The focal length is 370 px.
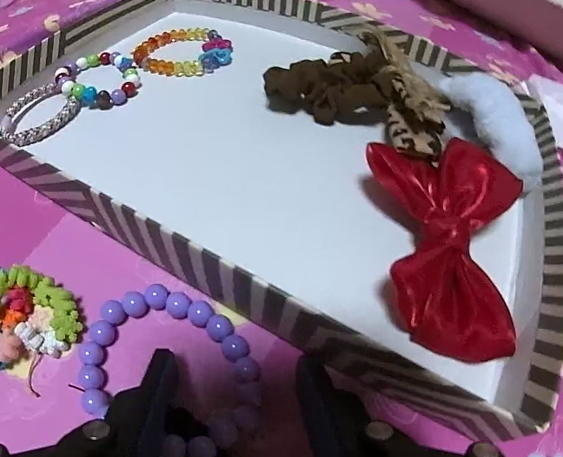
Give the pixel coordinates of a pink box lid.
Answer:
[501,0]

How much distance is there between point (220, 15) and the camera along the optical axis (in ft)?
0.939

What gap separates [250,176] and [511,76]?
335 mm

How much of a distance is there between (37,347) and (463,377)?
16.8 cm

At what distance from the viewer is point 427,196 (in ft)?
0.503

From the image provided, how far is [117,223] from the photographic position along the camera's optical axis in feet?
0.417

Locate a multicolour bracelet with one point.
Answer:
[22, 317]

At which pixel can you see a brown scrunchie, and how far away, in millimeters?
(326, 87), 197 millimeters

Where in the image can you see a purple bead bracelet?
[188,311]

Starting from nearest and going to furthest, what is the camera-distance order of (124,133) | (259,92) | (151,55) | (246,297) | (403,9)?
(246,297) → (124,133) → (259,92) → (151,55) → (403,9)

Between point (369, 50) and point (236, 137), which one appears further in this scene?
point (369, 50)

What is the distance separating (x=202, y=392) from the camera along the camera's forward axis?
0.117 metres

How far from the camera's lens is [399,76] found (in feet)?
0.636

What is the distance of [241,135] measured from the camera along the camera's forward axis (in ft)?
0.635

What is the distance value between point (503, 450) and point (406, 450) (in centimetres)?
9.0

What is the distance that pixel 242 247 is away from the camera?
152 mm

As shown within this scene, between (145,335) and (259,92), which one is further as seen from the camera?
(259,92)

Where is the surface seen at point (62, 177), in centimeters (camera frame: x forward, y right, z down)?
(12.0, -8.1, -2.1)

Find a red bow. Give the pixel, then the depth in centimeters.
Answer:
(446, 239), 14.0 centimeters

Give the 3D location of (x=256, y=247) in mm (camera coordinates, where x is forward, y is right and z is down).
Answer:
(153, -10, 8)

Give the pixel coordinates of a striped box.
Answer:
(142,239)

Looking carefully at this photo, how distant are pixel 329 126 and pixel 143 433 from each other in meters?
0.181

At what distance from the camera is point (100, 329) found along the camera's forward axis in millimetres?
118
